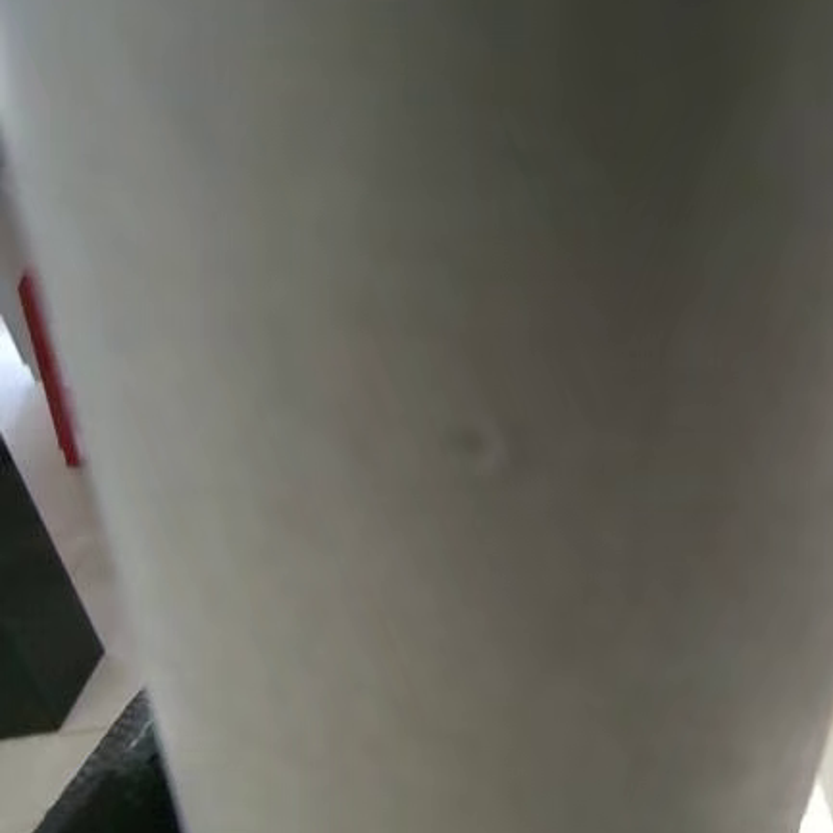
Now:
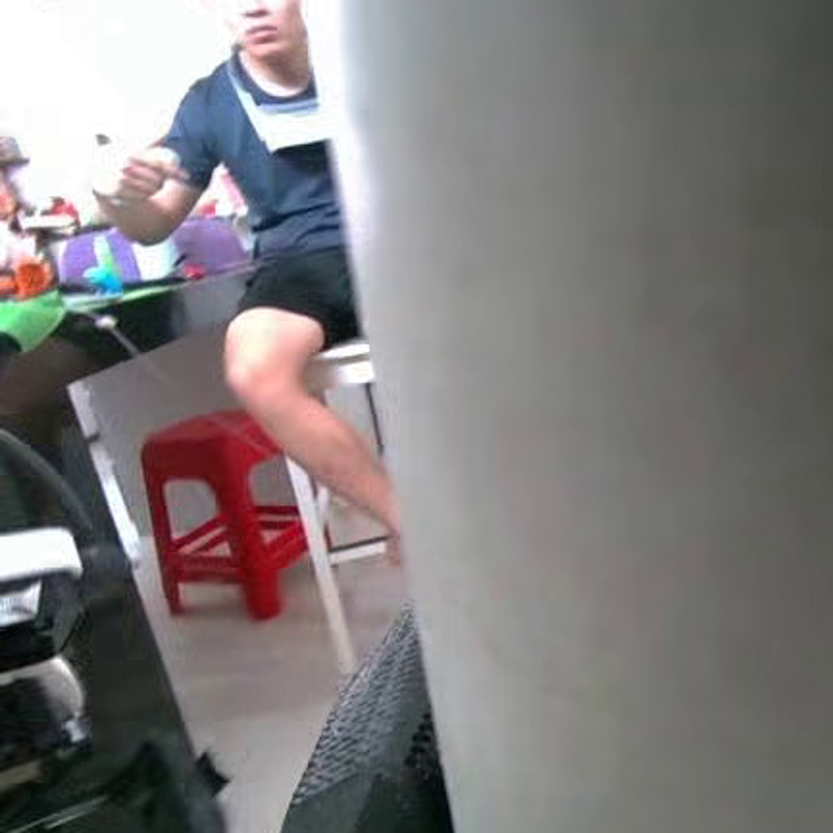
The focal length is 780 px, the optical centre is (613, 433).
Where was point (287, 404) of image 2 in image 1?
hidden
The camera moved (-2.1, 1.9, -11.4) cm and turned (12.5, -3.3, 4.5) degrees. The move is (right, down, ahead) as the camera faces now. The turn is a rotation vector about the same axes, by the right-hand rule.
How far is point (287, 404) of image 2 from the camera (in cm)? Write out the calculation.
Same point in image 1: hidden, so can't triangulate
Depth by eye ≈ 121.6 cm
